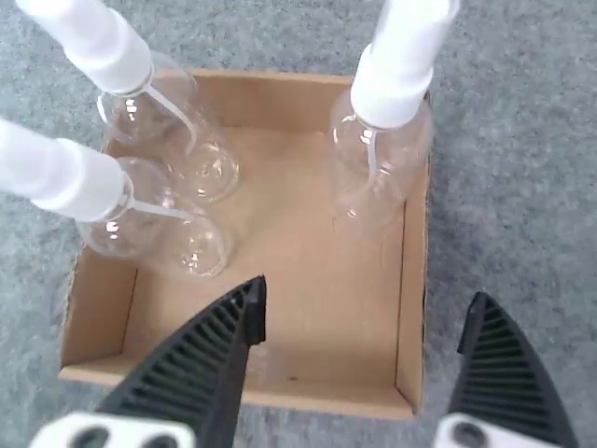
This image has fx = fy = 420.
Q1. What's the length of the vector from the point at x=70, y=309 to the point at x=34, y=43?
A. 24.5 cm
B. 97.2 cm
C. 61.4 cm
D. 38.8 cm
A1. A

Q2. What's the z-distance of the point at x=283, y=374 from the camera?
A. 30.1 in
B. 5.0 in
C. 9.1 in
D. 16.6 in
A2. C

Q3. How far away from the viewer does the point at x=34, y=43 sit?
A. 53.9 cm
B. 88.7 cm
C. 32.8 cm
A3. C

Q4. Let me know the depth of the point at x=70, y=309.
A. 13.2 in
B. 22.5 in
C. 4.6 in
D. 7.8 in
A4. D

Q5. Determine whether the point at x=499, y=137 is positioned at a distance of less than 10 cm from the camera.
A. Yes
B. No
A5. B

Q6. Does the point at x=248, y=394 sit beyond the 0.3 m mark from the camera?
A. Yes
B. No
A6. B

